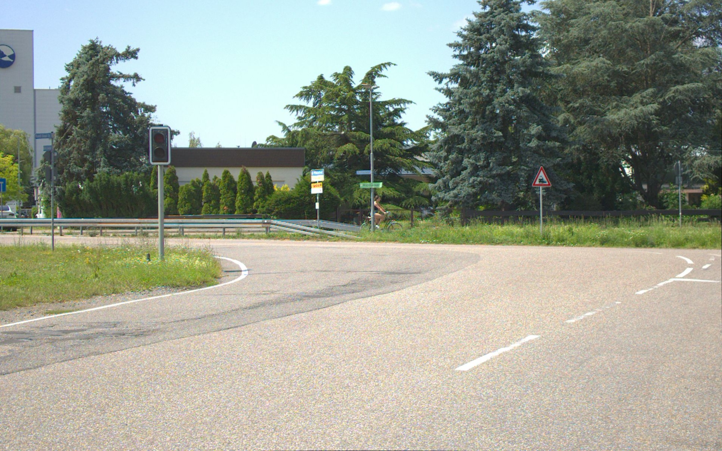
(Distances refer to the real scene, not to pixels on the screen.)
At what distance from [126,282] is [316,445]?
14.5m

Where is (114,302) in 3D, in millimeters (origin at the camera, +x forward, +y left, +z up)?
(18630, 3528, -1167)

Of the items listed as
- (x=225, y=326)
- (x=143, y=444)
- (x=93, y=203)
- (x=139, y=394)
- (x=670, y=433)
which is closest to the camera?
(x=143, y=444)

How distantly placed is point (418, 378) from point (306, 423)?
2283 millimetres

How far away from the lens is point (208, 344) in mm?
12808

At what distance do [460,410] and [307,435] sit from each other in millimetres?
1499

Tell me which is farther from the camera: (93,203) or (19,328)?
(93,203)

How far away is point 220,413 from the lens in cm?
888

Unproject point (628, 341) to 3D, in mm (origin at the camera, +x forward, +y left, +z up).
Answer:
(13579, -2848, -1267)

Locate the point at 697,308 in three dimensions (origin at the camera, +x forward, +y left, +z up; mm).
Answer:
(17381, -4570, -1174)

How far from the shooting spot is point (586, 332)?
1442 cm

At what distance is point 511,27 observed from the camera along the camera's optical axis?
65539 mm

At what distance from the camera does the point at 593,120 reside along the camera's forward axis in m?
71.1

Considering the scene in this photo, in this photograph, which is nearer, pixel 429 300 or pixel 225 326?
pixel 225 326

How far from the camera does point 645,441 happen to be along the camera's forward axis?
823 cm

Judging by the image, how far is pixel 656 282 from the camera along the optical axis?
70.9 feet

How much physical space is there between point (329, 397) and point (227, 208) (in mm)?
55926

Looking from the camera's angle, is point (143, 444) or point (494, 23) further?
point (494, 23)

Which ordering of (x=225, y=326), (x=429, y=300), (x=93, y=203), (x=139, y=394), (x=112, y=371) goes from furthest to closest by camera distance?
(x=93, y=203)
(x=429, y=300)
(x=225, y=326)
(x=112, y=371)
(x=139, y=394)

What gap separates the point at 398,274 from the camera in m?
23.8

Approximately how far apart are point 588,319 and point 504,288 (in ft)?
14.6

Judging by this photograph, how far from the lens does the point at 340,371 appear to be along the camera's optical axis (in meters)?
11.0

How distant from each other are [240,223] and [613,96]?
26242 mm
